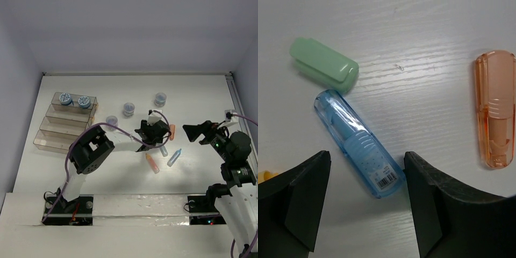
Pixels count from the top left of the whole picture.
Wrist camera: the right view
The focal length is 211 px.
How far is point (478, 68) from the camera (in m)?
0.151
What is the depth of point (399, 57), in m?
0.155
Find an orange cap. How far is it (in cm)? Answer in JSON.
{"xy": [495, 107], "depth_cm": 14.7}
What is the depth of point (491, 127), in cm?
14.9
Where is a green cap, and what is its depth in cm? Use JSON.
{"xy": [324, 63], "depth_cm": 13.8}
